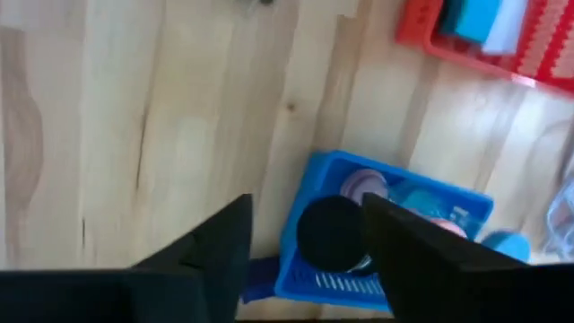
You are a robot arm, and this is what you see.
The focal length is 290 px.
Q: how much further does the gripper need to advance to be level with the blue tray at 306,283
A: About 8 centimetres.
Q: how far up or down should you move the gripper, in its own frame, to line up on the blue tray?
A: The blue tray is 11 centimetres down.
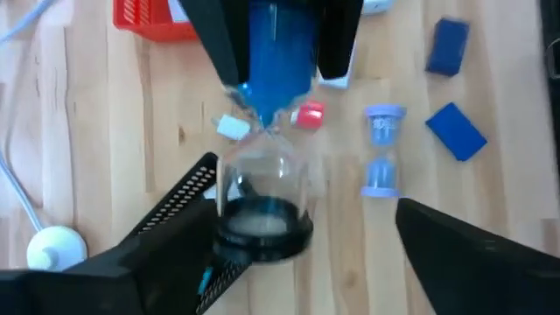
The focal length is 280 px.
Q: how much further does the gripper need to advance to be level with the small blue timer at 386,114
A: About 20 centimetres.
